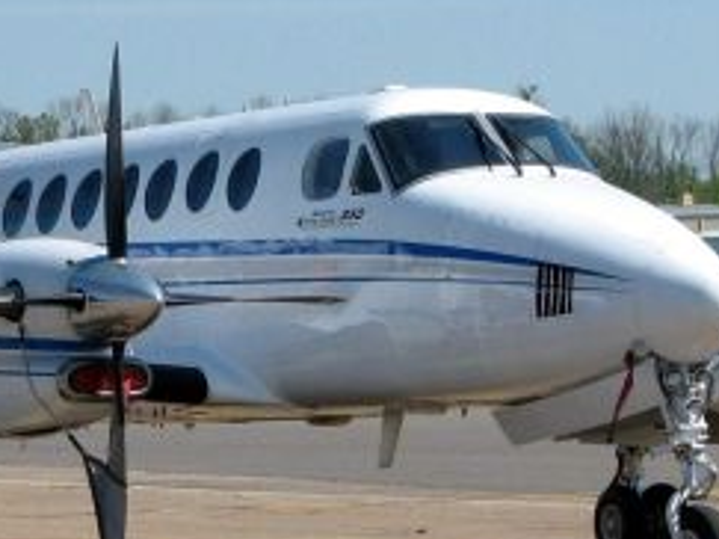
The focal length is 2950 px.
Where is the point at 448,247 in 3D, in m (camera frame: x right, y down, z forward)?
(0.50, -0.13, 16.79)

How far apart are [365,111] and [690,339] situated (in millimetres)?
2771

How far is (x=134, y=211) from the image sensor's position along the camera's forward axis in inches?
744

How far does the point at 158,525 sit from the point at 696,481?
7.60m

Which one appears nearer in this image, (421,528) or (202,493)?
(421,528)

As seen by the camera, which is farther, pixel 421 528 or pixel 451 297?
pixel 421 528

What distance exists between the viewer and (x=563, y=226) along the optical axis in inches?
646

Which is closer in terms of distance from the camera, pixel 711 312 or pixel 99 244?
pixel 711 312

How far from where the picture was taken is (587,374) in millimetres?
16436

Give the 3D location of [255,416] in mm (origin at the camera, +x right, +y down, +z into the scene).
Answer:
(-627, 887, 17869)

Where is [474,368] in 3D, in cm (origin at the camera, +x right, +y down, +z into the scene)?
(65, 56, 1677)

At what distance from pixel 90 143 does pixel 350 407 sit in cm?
332

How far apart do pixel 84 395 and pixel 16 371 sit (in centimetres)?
42

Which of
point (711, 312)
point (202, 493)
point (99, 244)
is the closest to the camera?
point (711, 312)

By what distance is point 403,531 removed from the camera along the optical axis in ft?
71.6

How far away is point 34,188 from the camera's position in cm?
1997

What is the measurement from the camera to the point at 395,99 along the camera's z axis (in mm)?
17749

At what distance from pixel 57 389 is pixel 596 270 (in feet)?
9.88

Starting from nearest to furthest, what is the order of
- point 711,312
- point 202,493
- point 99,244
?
point 711,312 < point 99,244 < point 202,493

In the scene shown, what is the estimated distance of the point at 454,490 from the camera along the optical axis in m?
26.3

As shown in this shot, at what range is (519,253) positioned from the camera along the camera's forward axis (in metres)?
16.4

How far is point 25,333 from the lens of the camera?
639 inches

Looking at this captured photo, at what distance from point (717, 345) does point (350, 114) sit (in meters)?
2.91
